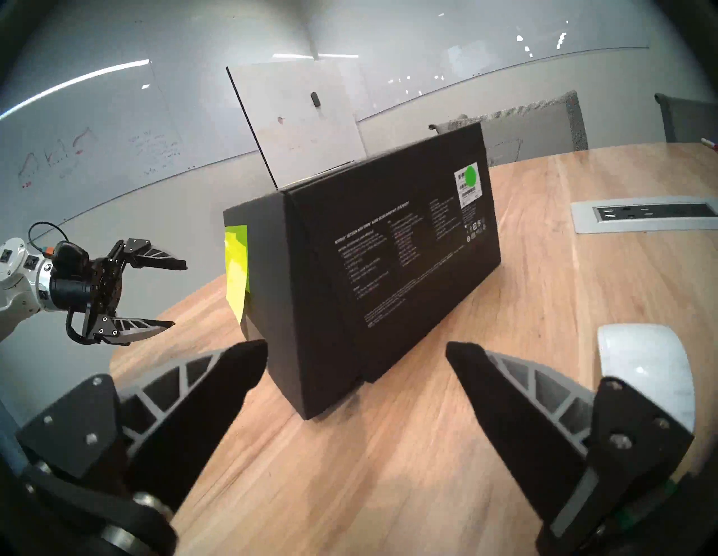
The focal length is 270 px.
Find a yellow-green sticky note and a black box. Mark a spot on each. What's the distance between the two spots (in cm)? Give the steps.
Yellow-green sticky note: at (233, 257), depth ≈ 28.9 cm
Black box: at (365, 252), depth ≈ 18.7 cm
Difference across the image ≈ 13.9 cm
Depth difference = 28.9 - 18.7 = 10.2 cm
Straight-line distance = √(difference across the image² + depth difference²) = √(13.9² + 10.2²) = 17.2 cm
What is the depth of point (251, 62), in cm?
209.6
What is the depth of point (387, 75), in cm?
245.4
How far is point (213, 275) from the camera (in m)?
1.923
